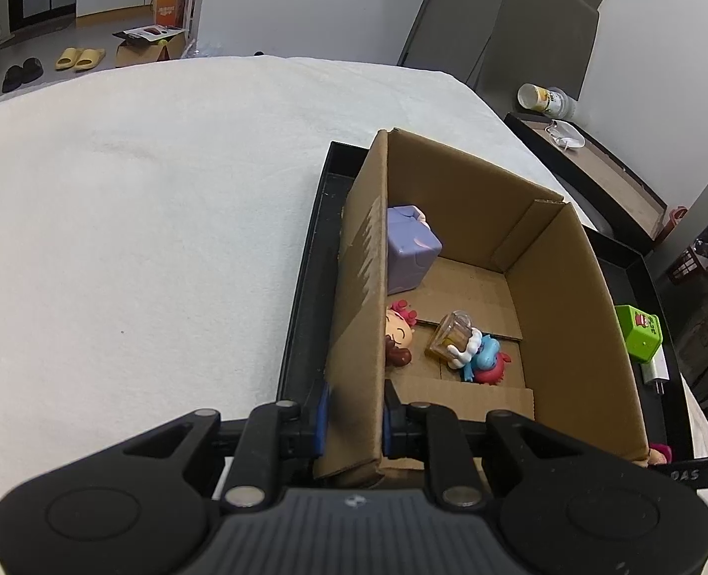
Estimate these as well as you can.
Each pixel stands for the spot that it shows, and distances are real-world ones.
The direct distance between the spot at pixel (173,172) and the spot at pixel (302,296) works out to 162 millimetres.
Of the spot at pixel (281,240) and the spot at pixel (199,459), nearest the camera position is the spot at pixel (199,459).
The camera sees the spot at pixel (610,46) at a depth of 623 millimetres.
